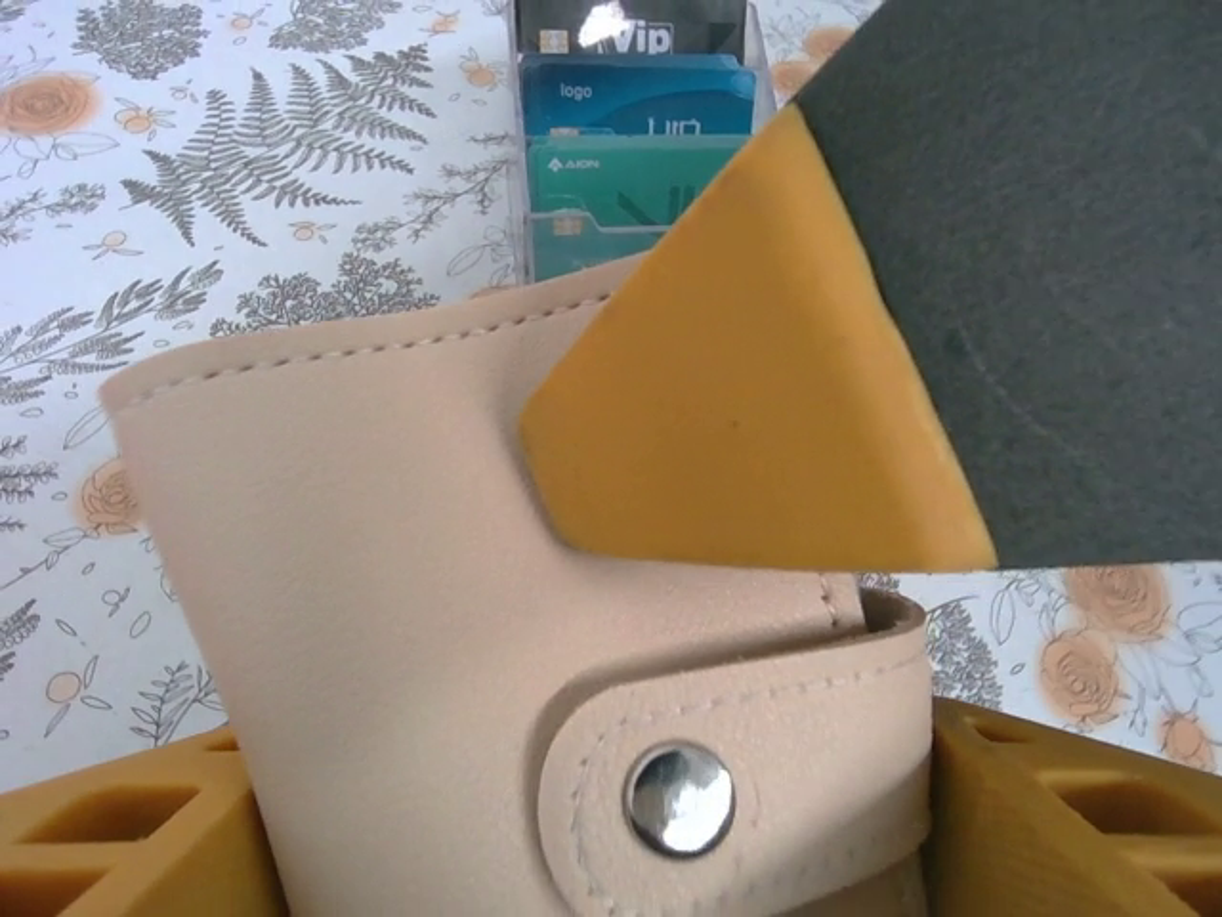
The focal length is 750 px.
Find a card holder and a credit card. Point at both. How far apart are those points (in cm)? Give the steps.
Card holder: at (596, 191), depth ≈ 28.1 cm
Credit card: at (655, 96), depth ≈ 28.7 cm
Offset across the image ≈ 4.5 cm
Depth offset = 28.7 − 28.1 = 0.6 cm
Straight-line distance = √(offset across the image² + depth offset²) = √(4.5² + 0.6²) = 4.5 cm
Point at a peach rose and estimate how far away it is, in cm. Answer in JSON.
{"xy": [1121, 600], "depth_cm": 27.1}
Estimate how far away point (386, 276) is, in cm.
30.6
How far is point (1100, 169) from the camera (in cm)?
4.6
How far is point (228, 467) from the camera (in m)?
0.066
